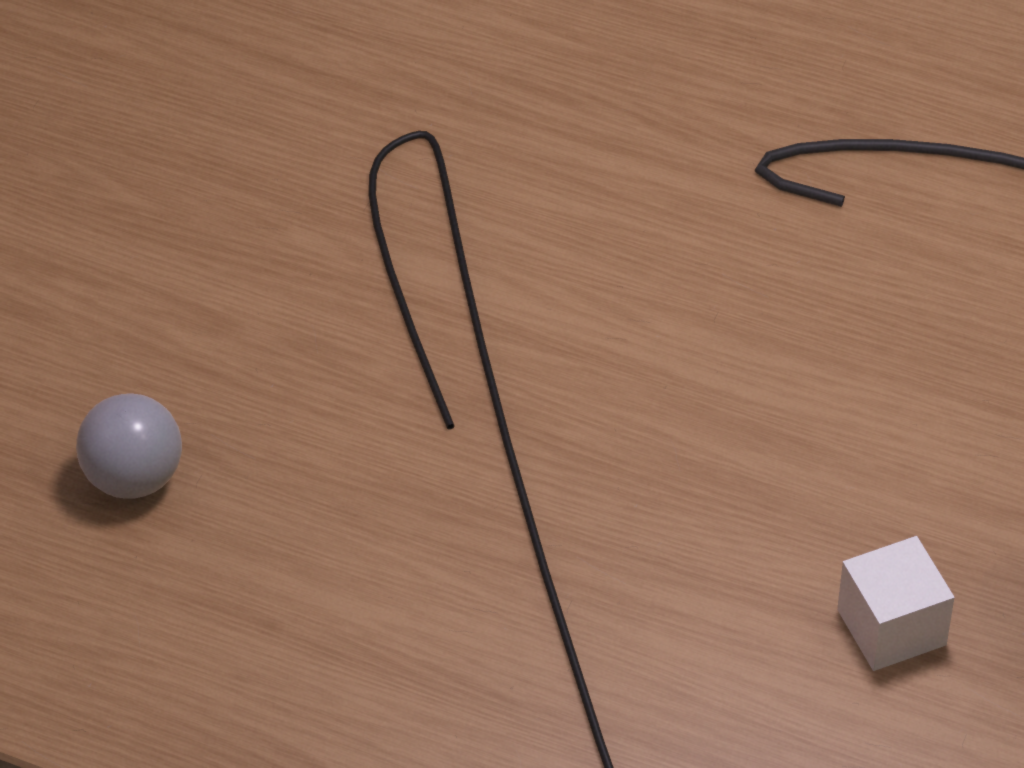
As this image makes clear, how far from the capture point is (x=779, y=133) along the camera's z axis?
1459 millimetres

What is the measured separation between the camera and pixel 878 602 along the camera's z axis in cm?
125.7

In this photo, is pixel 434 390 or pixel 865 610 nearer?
pixel 865 610

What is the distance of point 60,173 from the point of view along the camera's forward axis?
1.447 m

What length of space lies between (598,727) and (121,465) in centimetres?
21.7

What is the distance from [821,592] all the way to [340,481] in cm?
20.0

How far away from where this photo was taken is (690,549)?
4.308 feet

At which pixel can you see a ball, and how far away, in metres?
(129,446), 1.301 metres

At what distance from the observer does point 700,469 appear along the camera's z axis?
1.339 metres

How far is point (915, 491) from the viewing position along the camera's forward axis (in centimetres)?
133.1

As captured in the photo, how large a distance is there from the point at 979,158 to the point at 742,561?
0.245 metres

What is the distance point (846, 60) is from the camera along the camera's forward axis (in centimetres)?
148.8

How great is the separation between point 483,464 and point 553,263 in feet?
0.372

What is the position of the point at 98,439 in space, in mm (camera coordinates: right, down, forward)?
(-164, 22, 1304)

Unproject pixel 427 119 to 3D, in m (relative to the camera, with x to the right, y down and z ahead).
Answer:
(-0.038, -0.118, 1.466)

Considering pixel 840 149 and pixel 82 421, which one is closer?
pixel 82 421

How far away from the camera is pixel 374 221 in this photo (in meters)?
1.423
